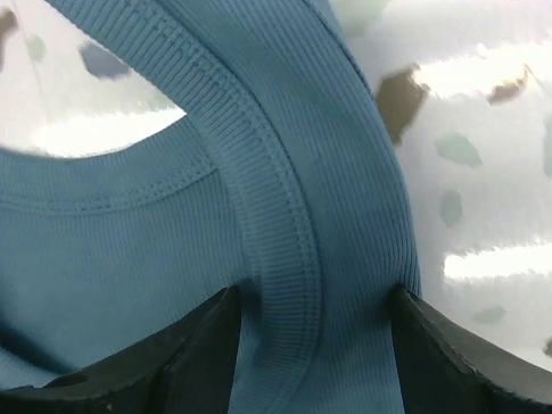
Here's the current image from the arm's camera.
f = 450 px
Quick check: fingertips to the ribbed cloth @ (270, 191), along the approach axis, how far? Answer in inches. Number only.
0.7

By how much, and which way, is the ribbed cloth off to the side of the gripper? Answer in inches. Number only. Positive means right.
-0.5

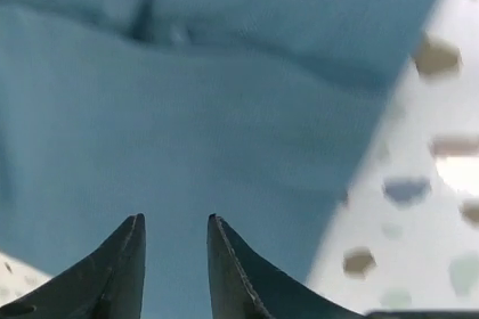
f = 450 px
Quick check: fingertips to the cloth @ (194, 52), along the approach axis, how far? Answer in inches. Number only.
3.7

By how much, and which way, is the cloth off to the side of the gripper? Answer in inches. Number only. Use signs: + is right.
+0.3

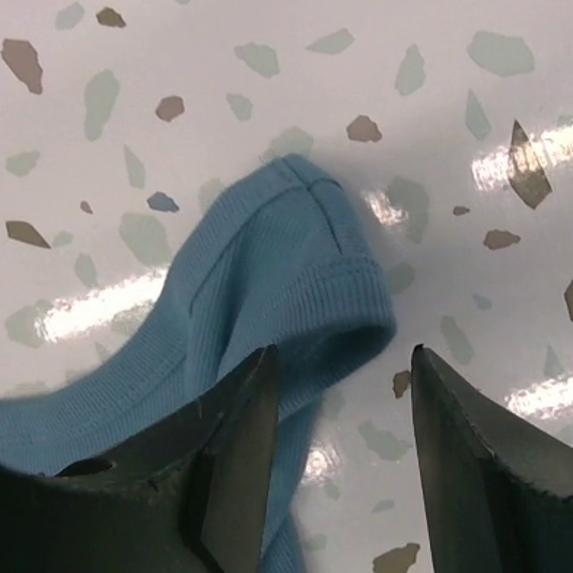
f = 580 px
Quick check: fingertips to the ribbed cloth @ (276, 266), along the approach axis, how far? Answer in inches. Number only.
1.6

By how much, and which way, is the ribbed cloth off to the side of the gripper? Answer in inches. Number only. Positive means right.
-0.8

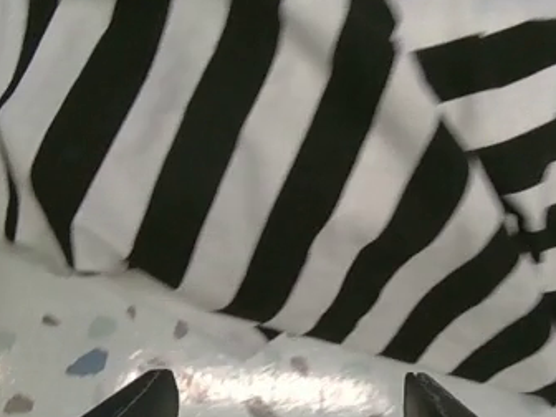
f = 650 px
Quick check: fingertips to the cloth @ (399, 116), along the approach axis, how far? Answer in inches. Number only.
4.0

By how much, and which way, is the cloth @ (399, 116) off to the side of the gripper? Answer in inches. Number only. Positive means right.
+1.3

